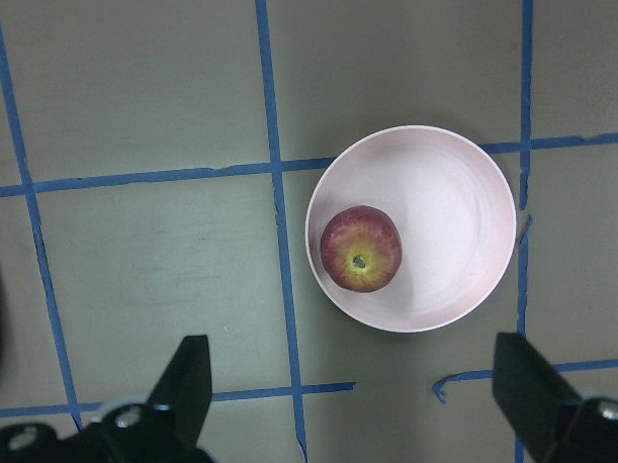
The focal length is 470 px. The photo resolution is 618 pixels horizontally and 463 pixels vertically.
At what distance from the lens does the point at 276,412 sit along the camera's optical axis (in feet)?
1.671

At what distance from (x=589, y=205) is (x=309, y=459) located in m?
0.396

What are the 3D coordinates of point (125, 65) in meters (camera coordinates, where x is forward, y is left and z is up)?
(0.432, 0.166, 0.151)

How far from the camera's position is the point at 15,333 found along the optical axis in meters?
0.488

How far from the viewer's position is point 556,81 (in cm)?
43.5

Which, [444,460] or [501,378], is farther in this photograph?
[444,460]

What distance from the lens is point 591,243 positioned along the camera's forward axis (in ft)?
1.539

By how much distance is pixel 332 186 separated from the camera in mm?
443

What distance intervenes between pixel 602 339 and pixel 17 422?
2.064ft

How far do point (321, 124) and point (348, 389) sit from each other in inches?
10.92

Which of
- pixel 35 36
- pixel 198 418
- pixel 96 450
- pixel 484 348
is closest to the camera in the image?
pixel 96 450

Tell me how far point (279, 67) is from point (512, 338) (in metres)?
0.359

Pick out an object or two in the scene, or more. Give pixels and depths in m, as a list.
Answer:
- apple (360, 249): 0.393 m

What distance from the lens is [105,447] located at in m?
0.094

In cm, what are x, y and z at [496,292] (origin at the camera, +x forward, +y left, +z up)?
(48.1, -19.1, -6.3)

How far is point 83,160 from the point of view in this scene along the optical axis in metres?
0.450

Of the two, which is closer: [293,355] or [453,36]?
[453,36]

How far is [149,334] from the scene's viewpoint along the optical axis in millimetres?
489
